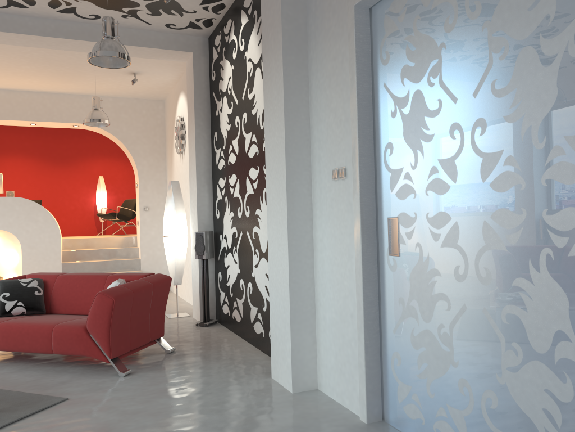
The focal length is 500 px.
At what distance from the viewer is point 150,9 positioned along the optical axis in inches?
209

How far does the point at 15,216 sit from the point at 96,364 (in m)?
4.94

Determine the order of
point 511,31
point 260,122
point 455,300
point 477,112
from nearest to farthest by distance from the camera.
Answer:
point 511,31 → point 477,112 → point 455,300 → point 260,122

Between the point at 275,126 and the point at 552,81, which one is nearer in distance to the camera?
the point at 552,81

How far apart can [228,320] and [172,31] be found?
3462 millimetres

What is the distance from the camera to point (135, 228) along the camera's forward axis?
11849 millimetres

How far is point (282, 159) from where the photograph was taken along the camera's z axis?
140 inches

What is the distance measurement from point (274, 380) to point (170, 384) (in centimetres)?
79

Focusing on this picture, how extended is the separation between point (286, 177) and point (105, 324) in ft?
6.27

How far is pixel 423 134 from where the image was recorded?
2.57 metres

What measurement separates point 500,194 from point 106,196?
34.7 ft

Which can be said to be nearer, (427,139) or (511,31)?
(511,31)

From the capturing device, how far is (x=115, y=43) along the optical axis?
14.7 ft

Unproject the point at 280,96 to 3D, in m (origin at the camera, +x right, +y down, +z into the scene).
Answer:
(-0.05, -0.85, 3.56)

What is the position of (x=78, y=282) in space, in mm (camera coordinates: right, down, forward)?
(-2060, 655, 4904)

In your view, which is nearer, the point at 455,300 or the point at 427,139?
the point at 455,300

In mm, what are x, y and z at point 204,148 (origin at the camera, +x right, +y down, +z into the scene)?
(-1020, -833, 6130)

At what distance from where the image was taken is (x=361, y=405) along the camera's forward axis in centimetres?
298

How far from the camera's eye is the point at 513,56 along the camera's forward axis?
6.67 feet

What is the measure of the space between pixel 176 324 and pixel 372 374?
356cm

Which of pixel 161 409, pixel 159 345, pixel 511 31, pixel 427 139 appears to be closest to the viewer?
pixel 511 31

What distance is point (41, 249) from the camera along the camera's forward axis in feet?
27.4

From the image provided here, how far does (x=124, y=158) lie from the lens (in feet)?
38.6
